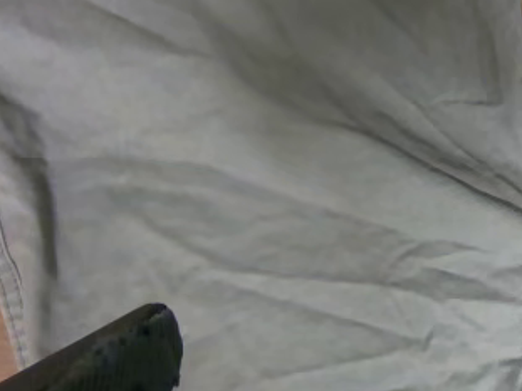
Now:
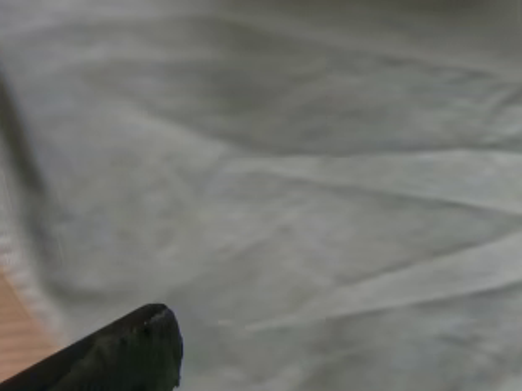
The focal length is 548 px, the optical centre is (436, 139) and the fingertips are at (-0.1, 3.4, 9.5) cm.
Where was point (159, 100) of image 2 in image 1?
[160, 219]
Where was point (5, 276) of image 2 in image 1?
[11, 338]
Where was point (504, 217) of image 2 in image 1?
[394, 337]
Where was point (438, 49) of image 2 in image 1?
[366, 210]
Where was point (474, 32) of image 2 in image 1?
[390, 202]
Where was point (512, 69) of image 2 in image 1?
[415, 231]
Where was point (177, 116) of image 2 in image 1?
[170, 233]
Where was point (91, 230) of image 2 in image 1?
[83, 311]
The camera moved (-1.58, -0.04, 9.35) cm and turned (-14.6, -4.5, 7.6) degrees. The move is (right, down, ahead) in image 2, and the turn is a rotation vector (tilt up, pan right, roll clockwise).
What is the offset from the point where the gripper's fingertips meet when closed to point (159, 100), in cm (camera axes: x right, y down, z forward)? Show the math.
Match in image 1: (160, 219)
Lens distortion: small
With the camera's turn undone = (160, 219) rotated by (14.6, 4.5, -7.6) degrees = (218, 110)
Shift in x = 218 - 159 = 59 px
Pixels from centre = 218 - 436 = -218 px
Depth = (focal length * move right - pixels from centre * move ahead) / shift = (548 * (-1.58) - (-218) * 9.35) / 59 = (-865.84 - (-2038.3)) / 59 = 1172.46 / 59 = 19.9 cm
Right of the camera = (x - centre x) * depth / focal length = (159 - 436) * 19.9 / 548 = -10.1 cm
Down from the camera = (y - centre y) * depth / focal length = (100 - 139) * 19.9 / 548 = -1.4 cm
From the fingertips = (right, down, depth) - fingertips = (-10.1, -1.4, 19.9) - (-0.1, 3.4, 9.5) = (-10.0, -4.8, 10.4) cm
Is that point where the fingertips would close? no
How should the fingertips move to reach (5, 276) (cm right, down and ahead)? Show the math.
Match in image 1: (11, 338)
Lens distortion: small
With the camera's turn undone = (11, 338) rotated by (14.6, 4.5, -7.6) degrees = (118, 229)
Shift in x = 118 - 5 = 113 px
Pixels from centre = 118 - 436 = -318 px
Depth = (focal length * move right - pixels from centre * move ahead) / shift = (548 * (-1.58) - (-318) * 9.35) / 113 = (-865.84 - (-2973.3)) / 113 = 2107.46 / 113 = 18.7 cm
Right of the camera ≈ -14.9 cm
Down from the camera ≈ 4.7 cm
From the fingertips = (right, down, depth) - fingertips = (-14.9, 4.7, 18.7) - (-0.1, 3.4, 9.5) = (-14.8, 1.3, 9.2) cm
Is that point where the fingertips would close? no
